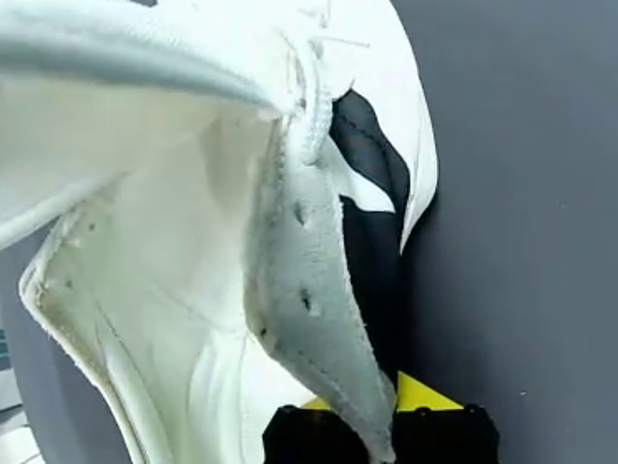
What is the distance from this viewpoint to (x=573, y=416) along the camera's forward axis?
0.403 feet

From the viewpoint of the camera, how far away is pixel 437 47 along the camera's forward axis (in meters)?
0.163

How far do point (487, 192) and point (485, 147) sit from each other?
0.076 ft

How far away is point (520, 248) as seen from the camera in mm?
142

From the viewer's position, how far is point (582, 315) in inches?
5.07

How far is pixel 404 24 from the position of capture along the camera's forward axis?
17.0 centimetres

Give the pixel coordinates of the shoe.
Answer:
(143, 268)

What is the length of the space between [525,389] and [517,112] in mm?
142

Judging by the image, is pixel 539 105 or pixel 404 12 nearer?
pixel 539 105

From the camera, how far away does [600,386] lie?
12.0 cm

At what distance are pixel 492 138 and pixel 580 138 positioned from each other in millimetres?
51

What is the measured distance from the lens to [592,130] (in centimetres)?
13.4

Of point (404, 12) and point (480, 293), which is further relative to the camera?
point (404, 12)

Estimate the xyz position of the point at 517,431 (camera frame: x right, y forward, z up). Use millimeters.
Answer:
(101, 133, -103)

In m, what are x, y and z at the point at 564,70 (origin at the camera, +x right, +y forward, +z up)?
(0.135, 0.140, 0.094)

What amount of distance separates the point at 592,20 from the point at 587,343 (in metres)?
0.198

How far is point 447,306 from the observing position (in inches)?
5.94
